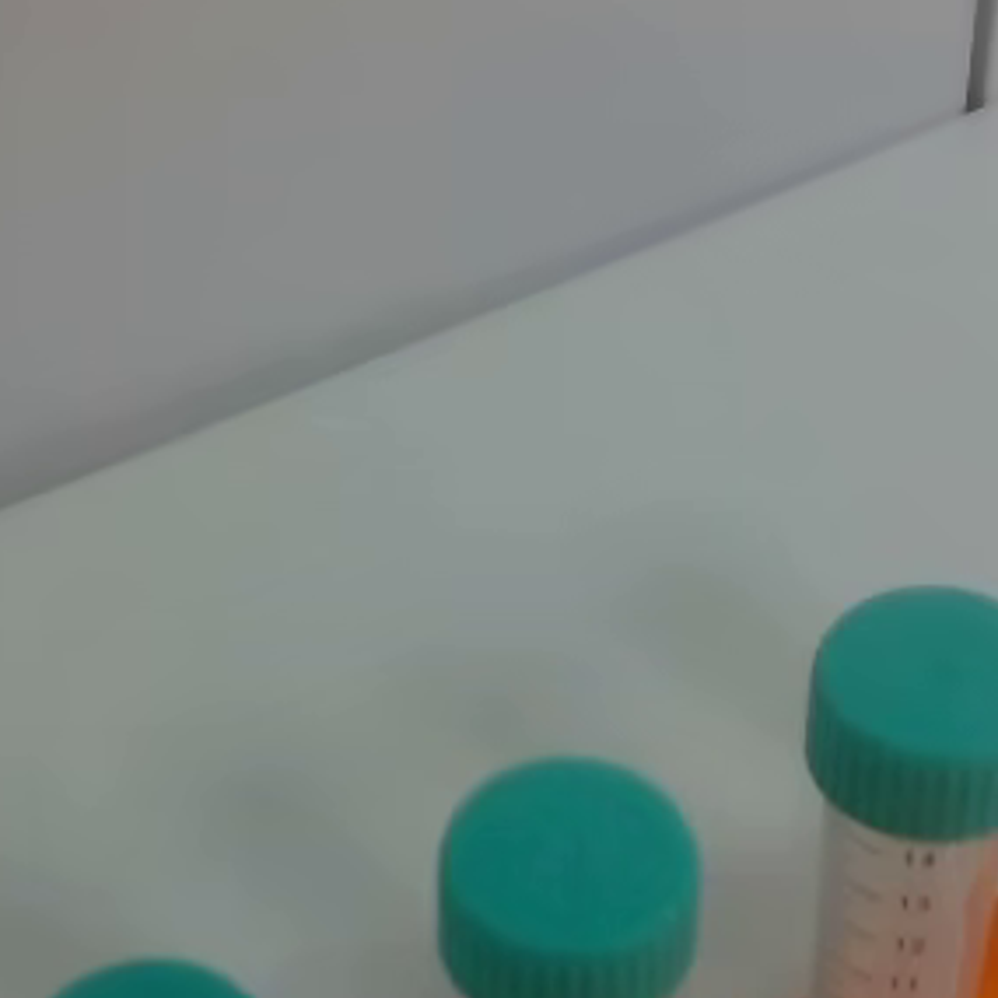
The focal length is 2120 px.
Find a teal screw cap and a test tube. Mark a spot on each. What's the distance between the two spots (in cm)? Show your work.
Teal screw cap: pixel (565, 863), depth ~ 20.1 cm
Test tube: pixel (936, 681), depth ~ 20.8 cm
Gap in the image plane ~ 4.0 cm
Depth gap = 20.8 - 20.1 = 0.7 cm
Straight-line distance = sqrt(gap in the image plane**2 + depth gap**2) = sqrt(4.0**2 + 0.7**2) = 4.1 cm
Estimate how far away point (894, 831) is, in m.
0.21
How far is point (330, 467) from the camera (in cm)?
43.2
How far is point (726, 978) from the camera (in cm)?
34.0
